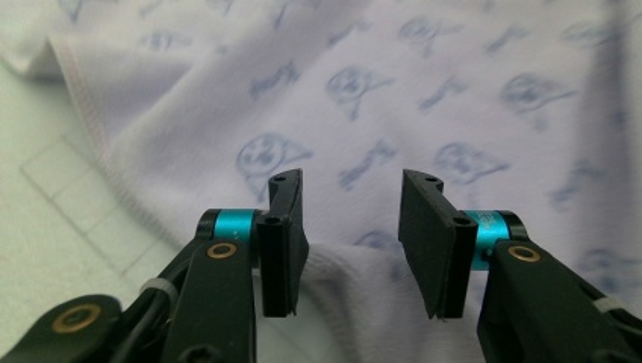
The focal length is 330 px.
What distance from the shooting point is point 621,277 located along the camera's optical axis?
0.11 metres

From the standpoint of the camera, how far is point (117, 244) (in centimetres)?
11.9

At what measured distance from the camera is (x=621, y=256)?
11.3 cm

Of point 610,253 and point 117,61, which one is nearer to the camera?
point 610,253

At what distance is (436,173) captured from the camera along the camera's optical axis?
0.13 metres

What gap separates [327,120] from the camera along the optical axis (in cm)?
14.3

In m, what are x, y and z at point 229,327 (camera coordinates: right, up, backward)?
(-0.014, -0.023, -0.051)

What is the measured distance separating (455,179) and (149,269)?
0.386ft

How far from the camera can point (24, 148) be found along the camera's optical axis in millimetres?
140

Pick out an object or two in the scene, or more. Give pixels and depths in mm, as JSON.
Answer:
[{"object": "cloth", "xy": [423, 91], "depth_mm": 150}]

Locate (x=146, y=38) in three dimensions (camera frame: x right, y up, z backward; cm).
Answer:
(-9.2, 7.5, -17.2)

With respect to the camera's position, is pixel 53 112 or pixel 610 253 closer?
pixel 610 253

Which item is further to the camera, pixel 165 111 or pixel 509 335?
pixel 165 111

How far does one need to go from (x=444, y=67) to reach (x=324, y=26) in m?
0.07

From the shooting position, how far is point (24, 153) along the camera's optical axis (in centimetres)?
13.9

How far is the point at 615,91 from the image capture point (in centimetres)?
14.8

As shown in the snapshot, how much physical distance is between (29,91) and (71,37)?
0.121ft
